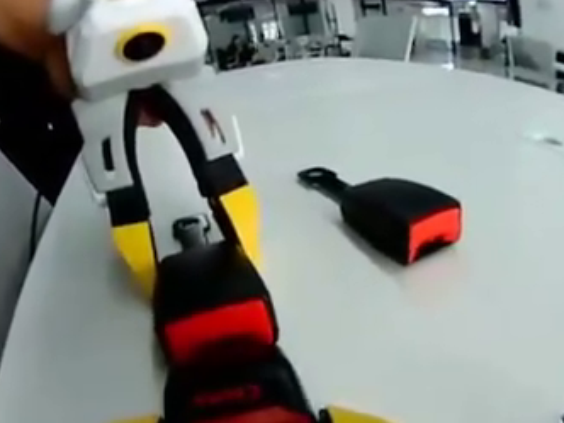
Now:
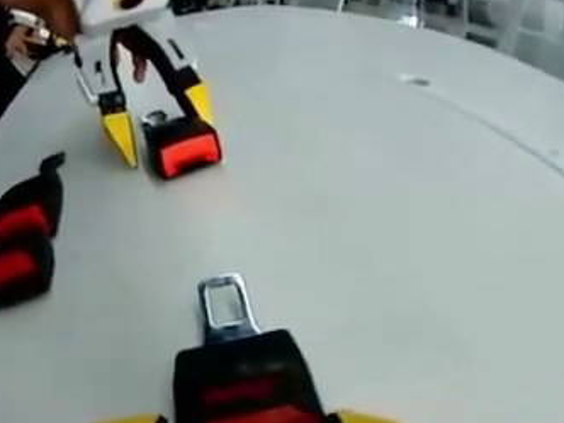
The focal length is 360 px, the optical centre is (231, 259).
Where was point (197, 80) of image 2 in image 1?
moved
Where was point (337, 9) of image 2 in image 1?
[404, 59]
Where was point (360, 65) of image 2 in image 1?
[481, 120]
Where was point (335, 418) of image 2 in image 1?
on the gripper
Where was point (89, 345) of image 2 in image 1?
out of view
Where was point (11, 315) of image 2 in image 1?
out of view
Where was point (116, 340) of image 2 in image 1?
out of view
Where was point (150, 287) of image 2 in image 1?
out of view
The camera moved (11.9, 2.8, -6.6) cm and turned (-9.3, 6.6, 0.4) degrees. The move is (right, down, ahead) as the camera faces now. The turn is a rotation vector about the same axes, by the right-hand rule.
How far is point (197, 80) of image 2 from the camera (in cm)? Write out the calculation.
Same point in image 1: it moved, so can't triangulate
Depth ≈ 28.2 cm
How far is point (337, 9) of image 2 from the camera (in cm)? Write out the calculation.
Same point in image 1: (404, 59)
Lens distortion: too large to triangulate
Depth ≈ 111.9 cm
